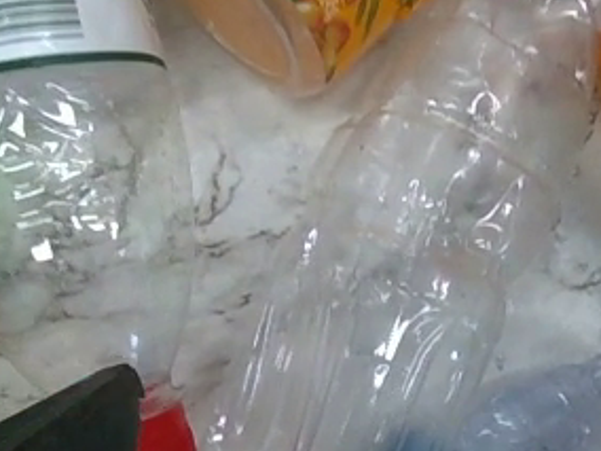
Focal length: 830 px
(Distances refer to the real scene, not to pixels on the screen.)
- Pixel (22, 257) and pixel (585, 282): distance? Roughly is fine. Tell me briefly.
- Estimated: 16 centimetres.
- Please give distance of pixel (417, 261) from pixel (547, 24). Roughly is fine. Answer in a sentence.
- My estimate is 7 centimetres.
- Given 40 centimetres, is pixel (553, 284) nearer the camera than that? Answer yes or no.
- Yes.
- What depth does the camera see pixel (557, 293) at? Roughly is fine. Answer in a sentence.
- I'd estimate 25 centimetres.
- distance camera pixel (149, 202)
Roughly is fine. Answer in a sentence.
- That's 21 centimetres.
